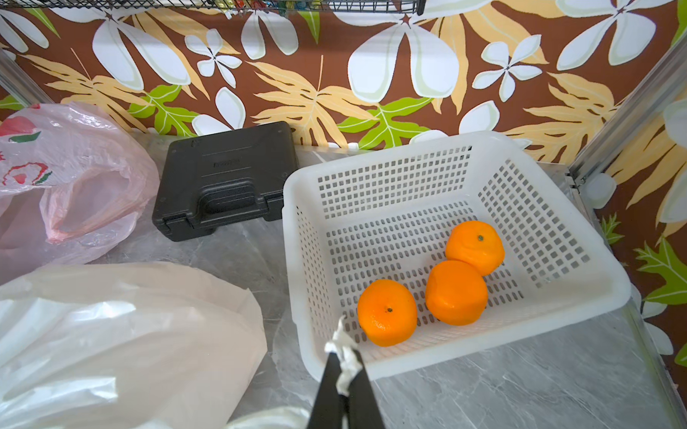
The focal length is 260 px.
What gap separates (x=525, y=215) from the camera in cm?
36.8

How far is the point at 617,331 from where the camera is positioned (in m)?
0.336

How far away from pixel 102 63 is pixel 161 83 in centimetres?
11.4

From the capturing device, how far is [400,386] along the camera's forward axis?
313mm

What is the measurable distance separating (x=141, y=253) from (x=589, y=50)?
75.9 centimetres

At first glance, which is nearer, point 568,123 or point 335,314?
point 335,314

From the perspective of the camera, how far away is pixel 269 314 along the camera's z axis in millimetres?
368

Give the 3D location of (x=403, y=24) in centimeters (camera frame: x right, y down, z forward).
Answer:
(8.9, -26.4, 38.7)

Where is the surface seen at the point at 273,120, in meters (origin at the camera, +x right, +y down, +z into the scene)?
(-0.151, -0.189, 0.558)

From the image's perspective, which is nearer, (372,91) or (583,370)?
(583,370)

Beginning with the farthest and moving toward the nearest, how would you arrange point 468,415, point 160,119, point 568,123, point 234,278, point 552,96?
1. point 160,119
2. point 568,123
3. point 552,96
4. point 234,278
5. point 468,415

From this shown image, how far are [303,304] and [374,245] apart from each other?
17.5 centimetres

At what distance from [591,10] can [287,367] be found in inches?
23.28

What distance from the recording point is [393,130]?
53.0 cm

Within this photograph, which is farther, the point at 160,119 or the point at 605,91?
the point at 160,119

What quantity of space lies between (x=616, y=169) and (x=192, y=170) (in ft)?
2.447

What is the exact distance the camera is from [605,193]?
0.474 metres

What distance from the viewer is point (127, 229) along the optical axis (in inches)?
16.12

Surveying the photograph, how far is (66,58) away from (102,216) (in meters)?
0.455

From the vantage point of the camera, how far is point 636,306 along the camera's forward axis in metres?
0.393

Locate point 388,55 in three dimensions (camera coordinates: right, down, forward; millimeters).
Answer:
(74, -242, 423)

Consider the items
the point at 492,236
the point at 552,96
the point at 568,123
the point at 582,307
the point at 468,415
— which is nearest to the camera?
the point at 582,307

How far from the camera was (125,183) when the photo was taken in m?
0.370
